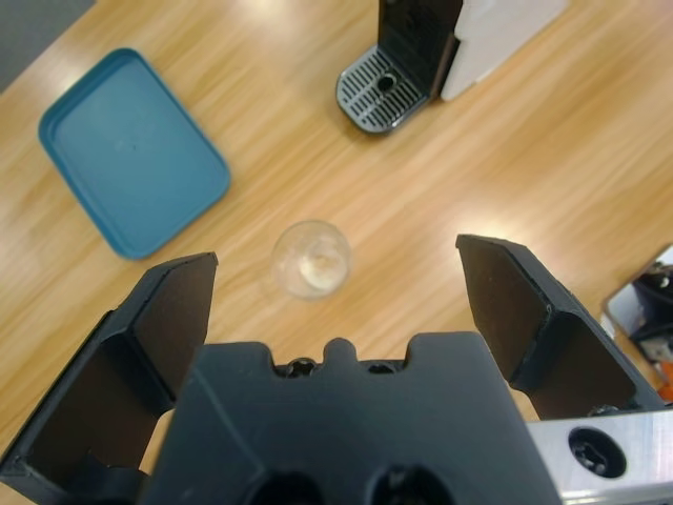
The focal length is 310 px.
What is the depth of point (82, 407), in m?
0.065
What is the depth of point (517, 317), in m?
0.088
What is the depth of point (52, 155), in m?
0.378
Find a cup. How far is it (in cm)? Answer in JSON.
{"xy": [311, 260], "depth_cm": 35.7}
